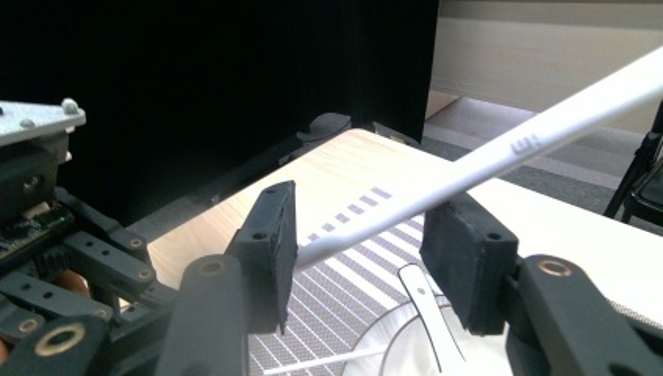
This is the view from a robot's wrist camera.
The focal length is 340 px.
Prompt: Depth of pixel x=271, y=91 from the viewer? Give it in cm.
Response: The depth is 147.4 centimetres.

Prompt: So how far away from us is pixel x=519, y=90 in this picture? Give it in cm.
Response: I'd say 141.3 centimetres.

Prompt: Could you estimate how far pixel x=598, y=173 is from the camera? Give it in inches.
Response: 55.9 inches or so.

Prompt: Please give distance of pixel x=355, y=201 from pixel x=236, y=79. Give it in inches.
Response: Roughly 41.8 inches.

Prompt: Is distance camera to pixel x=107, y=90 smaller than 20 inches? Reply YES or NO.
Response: NO

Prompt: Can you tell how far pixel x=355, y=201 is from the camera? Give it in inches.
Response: Somewhere near 17.6 inches.

